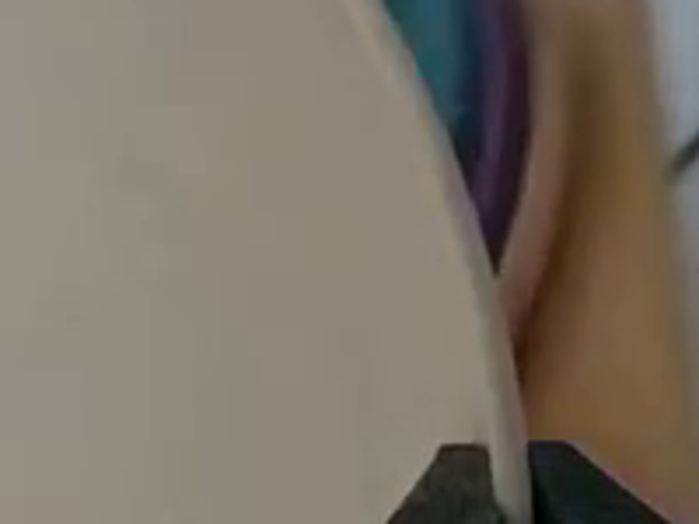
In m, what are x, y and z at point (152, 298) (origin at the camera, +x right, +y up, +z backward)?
(-0.025, -0.005, -0.145)

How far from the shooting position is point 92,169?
0.146 meters

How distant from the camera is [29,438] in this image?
6.12 inches

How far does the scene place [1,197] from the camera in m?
0.153

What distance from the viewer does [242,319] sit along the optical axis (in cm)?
13.8

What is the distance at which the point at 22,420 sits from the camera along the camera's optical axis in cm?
15.6

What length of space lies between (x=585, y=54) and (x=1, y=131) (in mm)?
223

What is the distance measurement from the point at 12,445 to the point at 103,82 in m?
0.052

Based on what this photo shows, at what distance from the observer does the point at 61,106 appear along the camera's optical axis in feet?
0.478

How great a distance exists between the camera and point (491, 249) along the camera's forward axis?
0.976 feet

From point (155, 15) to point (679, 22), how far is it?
1.561ft

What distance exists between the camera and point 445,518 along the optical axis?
0.269 ft

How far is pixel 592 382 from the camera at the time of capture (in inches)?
11.56

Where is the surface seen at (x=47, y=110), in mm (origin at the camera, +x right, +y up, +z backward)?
(-38, 19, -147)

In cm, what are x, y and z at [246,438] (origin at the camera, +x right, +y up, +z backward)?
(-1.2, -2.1, -13.8)
